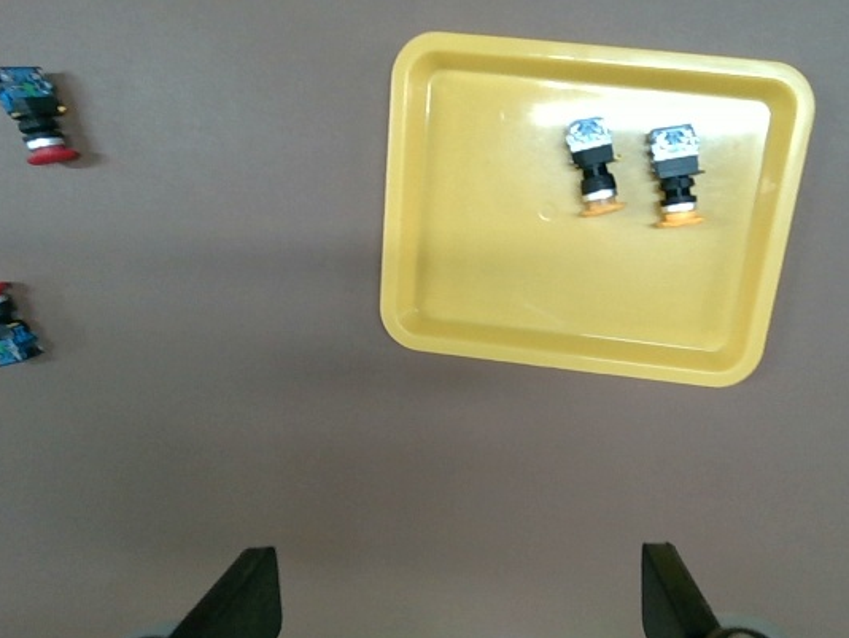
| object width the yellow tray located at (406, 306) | 332 millimeters |
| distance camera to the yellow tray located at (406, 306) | 557 millimeters |
